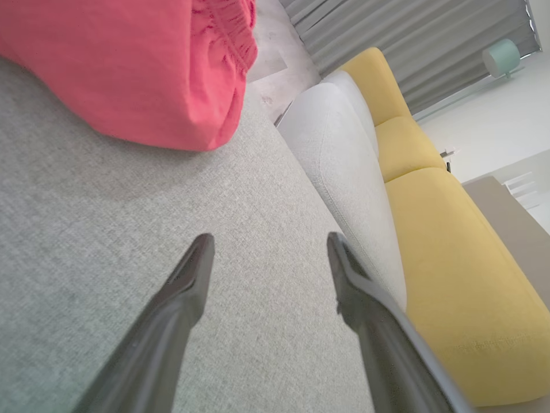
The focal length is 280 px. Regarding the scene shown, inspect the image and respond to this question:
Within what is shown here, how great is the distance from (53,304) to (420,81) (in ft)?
12.689

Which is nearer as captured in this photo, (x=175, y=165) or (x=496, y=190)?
(x=175, y=165)

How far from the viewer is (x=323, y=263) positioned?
30.6 centimetres

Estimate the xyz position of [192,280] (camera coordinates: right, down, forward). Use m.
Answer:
(-0.024, 0.021, 0.079)

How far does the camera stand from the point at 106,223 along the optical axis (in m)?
0.131

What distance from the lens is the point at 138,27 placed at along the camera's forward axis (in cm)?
10.5

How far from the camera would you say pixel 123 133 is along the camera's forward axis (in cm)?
13.6

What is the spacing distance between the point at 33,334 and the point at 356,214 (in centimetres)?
65.1

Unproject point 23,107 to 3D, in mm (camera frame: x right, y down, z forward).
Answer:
(-112, -44, 121)

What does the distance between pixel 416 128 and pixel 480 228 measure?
1.407 meters

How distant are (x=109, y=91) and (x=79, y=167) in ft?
0.130

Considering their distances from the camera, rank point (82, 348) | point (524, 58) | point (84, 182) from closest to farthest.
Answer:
1. point (82, 348)
2. point (84, 182)
3. point (524, 58)

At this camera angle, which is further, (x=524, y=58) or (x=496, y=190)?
(x=524, y=58)

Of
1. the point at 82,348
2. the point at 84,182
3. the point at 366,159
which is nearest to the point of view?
the point at 82,348

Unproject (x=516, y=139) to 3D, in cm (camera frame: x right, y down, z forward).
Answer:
(158.7, -44.0, 184.7)

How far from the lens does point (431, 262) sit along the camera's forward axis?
0.988m

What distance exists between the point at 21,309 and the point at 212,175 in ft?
0.447

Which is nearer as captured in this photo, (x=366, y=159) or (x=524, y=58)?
(x=366, y=159)

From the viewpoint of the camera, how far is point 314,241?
12.34 inches

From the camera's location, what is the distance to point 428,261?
997 mm

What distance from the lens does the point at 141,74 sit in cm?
11.6

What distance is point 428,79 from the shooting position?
3.213 meters

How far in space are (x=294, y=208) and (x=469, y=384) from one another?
0.844 meters
